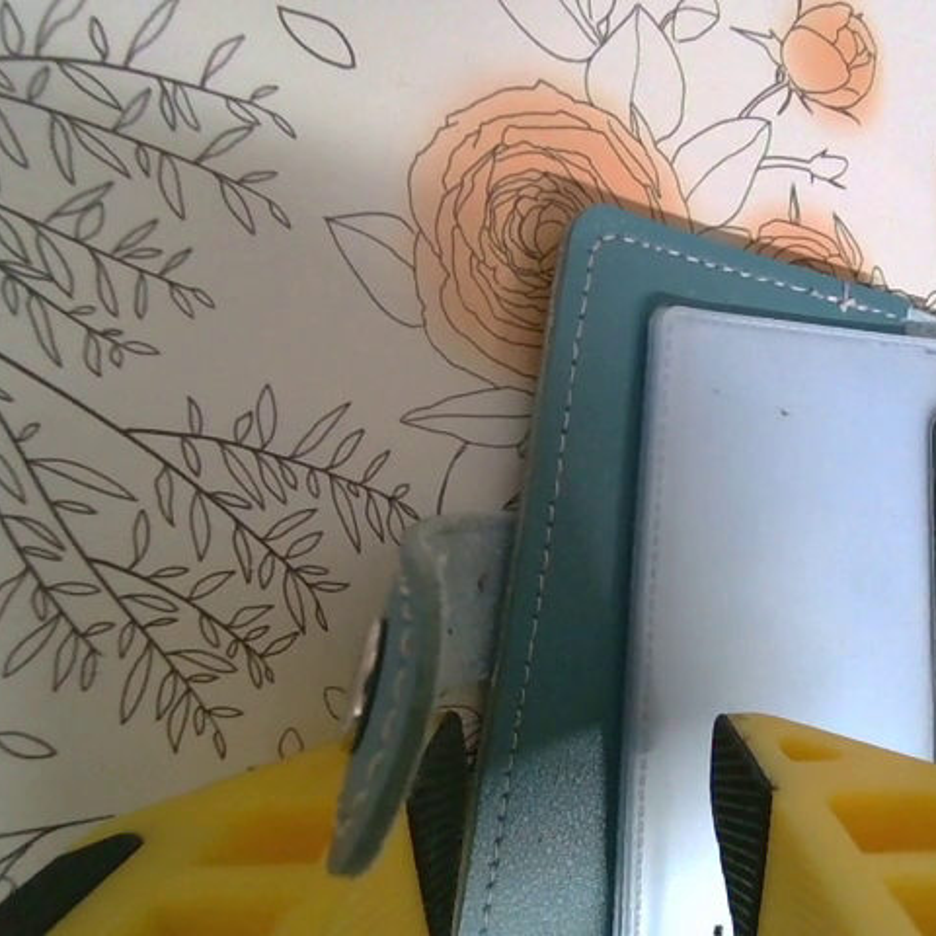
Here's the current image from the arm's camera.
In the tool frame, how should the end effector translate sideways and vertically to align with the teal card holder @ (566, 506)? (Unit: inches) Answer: The gripper should go 0.1 in to the left and 1.0 in up.
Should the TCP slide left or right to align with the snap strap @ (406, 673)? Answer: I'd say left.
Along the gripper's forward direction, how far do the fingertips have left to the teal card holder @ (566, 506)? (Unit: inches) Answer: I'd say 0.6 in.
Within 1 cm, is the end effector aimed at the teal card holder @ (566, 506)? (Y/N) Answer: N
